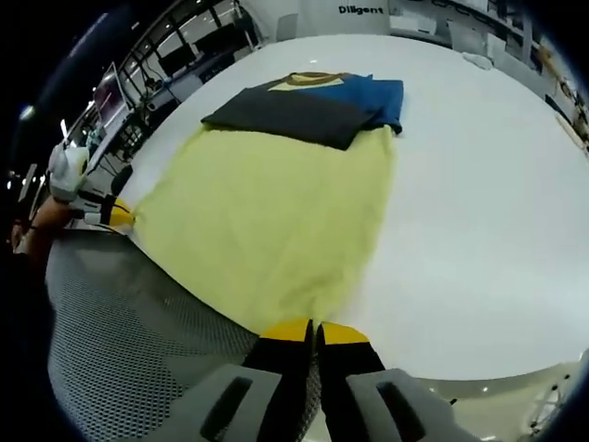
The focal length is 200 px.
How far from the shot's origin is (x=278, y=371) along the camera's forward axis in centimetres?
5.9

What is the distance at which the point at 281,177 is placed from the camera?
0.678 feet

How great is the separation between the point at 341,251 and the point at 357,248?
13 mm

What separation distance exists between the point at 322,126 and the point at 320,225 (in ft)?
0.45

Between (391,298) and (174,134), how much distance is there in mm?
551

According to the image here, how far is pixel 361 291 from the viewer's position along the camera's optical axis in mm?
132

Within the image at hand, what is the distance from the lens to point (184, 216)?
226mm

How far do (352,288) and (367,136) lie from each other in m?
0.17

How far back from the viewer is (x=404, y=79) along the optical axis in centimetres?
26.7

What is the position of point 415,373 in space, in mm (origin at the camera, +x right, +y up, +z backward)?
(87, -111, -89)

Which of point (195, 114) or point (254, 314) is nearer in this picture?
point (254, 314)

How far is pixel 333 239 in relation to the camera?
157 mm

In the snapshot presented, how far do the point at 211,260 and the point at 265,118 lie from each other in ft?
0.72

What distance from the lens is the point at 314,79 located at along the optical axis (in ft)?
1.02

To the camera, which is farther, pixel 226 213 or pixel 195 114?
pixel 195 114

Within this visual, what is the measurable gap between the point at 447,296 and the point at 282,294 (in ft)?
0.43

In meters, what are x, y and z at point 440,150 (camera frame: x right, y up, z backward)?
(0.167, 0.084, -0.170)

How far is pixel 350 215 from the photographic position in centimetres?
16.4

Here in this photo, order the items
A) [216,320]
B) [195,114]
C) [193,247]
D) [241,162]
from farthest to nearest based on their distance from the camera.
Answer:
1. [195,114]
2. [241,162]
3. [193,247]
4. [216,320]

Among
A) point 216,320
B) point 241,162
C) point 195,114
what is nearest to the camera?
point 216,320

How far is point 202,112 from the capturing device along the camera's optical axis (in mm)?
400

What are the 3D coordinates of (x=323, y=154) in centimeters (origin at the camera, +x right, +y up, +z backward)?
(3.2, 7.4, -20.7)
